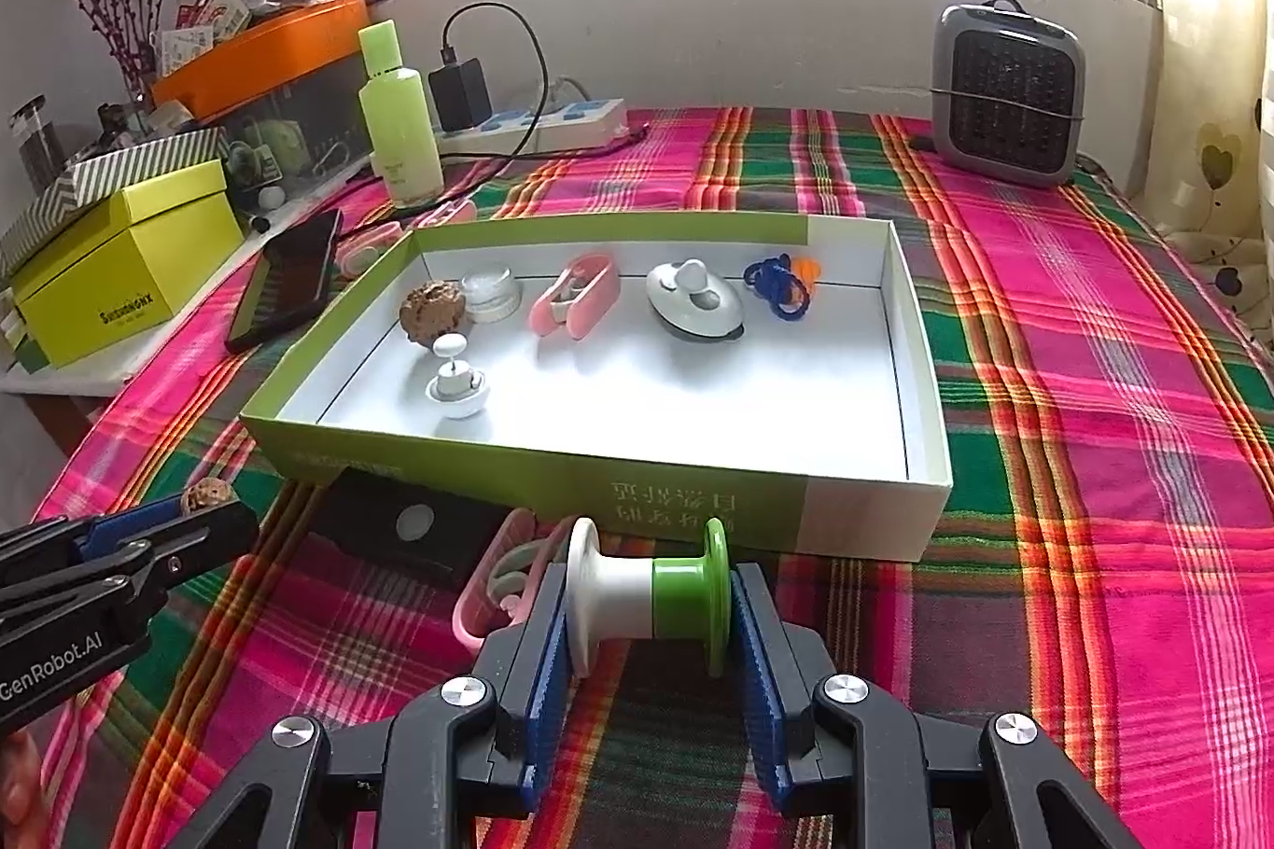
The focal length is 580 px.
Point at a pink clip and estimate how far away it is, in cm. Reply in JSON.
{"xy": [585, 289], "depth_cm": 23.7}
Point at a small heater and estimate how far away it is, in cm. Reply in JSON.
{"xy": [1011, 75], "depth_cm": 27.8}
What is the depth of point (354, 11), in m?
0.461
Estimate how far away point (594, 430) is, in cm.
20.4
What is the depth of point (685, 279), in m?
0.221
